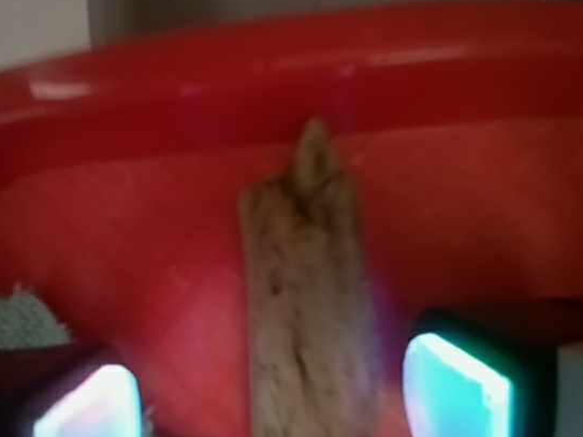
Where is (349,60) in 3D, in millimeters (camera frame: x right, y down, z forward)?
(9, -24, 55)

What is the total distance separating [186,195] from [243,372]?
0.119ft

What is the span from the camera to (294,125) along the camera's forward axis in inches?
2.52

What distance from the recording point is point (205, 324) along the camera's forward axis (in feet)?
0.223

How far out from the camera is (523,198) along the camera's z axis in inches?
2.58

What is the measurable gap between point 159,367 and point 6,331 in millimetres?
33

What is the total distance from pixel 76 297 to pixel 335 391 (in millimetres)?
54

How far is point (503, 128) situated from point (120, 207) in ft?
0.246

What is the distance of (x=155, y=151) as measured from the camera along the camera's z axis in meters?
0.067

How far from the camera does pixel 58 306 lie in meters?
0.069

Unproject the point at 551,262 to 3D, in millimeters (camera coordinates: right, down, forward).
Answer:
(49, 8, 66)

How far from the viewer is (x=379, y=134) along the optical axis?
2.62 inches

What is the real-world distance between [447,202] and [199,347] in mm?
55

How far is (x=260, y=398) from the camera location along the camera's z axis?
0.182 feet

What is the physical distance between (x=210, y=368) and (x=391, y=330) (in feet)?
0.117

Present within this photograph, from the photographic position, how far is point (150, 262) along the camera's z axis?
0.224ft

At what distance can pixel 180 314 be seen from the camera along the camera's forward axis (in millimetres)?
68

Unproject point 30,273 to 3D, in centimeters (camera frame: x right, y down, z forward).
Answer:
(-5.5, 1.2, 7.0)
